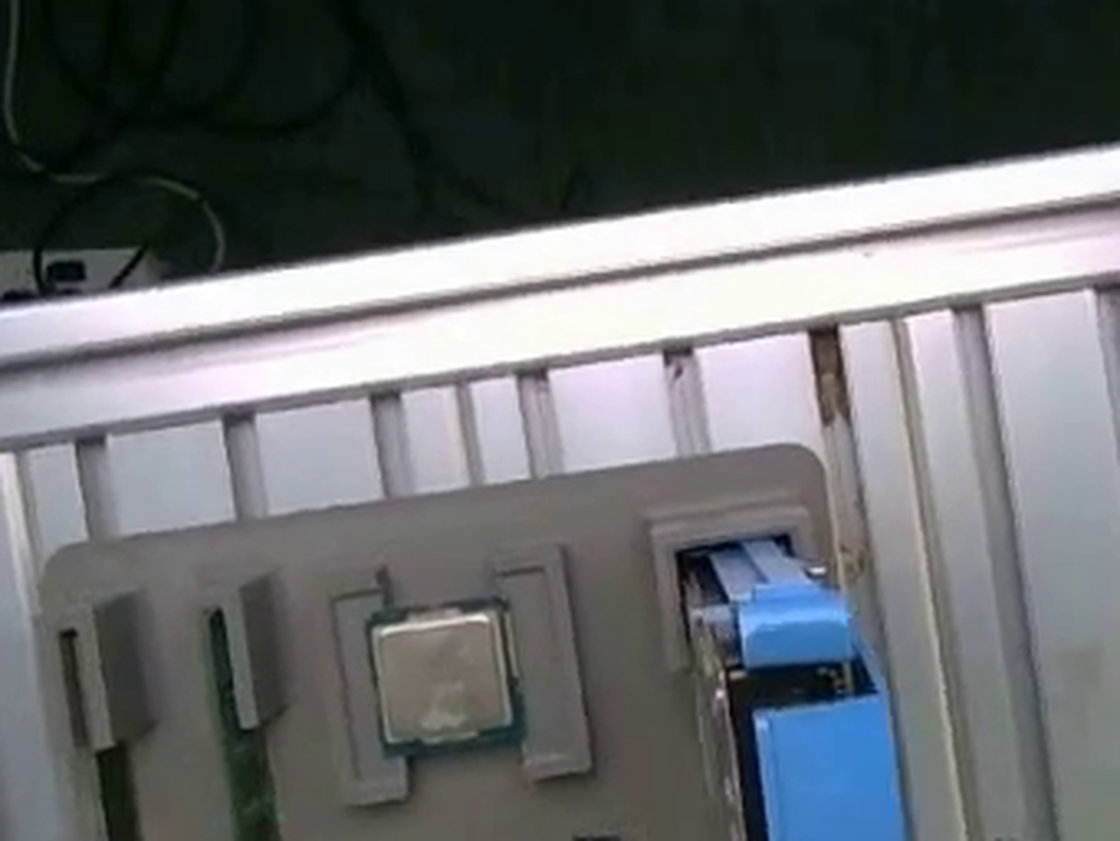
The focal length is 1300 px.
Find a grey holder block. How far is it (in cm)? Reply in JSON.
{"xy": [527, 573], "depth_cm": 33.3}
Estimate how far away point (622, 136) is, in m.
1.177
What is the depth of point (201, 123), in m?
1.171
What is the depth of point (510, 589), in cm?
33.3
